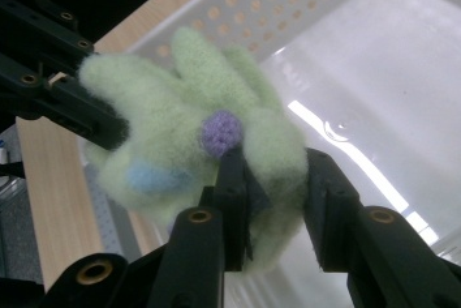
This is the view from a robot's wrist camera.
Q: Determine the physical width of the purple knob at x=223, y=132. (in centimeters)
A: 1.3 cm
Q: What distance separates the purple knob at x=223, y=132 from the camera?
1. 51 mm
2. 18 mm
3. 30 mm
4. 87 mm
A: 4. 87 mm
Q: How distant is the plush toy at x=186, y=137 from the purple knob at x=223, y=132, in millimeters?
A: 11 mm
